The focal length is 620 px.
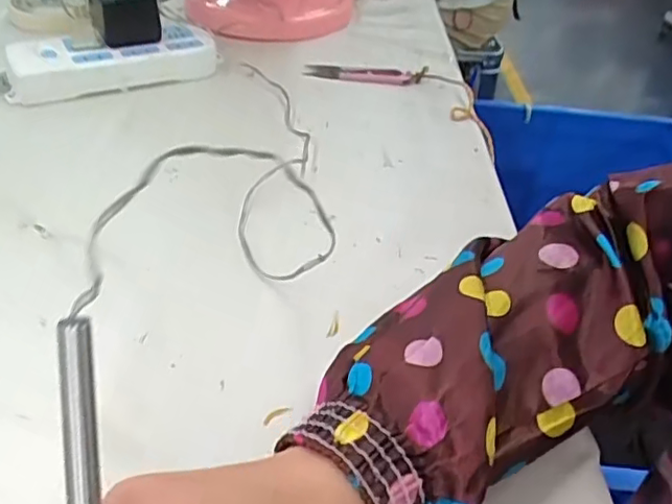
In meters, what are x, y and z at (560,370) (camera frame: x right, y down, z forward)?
(0.095, 0.050, 0.268)

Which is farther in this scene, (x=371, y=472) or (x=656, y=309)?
(x=656, y=309)

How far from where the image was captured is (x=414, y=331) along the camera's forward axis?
261mm

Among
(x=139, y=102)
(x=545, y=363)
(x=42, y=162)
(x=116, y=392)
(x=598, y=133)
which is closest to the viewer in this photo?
(x=545, y=363)

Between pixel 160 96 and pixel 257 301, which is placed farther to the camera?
pixel 160 96

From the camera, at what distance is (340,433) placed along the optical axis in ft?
0.741

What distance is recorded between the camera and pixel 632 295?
277mm

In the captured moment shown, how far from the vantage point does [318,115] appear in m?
0.539

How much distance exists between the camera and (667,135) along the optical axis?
1.317 m

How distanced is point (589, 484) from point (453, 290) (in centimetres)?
11.0

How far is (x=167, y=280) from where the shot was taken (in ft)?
1.243

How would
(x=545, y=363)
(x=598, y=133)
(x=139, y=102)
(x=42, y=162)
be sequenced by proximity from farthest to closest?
(x=598, y=133)
(x=139, y=102)
(x=42, y=162)
(x=545, y=363)

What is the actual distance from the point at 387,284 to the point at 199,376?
13.2cm

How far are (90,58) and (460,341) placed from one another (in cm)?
44.9

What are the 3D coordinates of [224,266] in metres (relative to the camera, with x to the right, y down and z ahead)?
(-0.071, 0.009, 0.392)

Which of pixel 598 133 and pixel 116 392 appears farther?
pixel 598 133

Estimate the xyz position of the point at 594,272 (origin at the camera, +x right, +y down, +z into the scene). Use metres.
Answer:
(0.117, 0.010, 0.289)

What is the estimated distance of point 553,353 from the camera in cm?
27.2

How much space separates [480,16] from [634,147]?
1.380 feet

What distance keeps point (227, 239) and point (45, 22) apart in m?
0.408

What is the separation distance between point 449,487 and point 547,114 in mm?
1121

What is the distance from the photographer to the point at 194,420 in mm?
305

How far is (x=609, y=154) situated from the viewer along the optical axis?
4.301ft
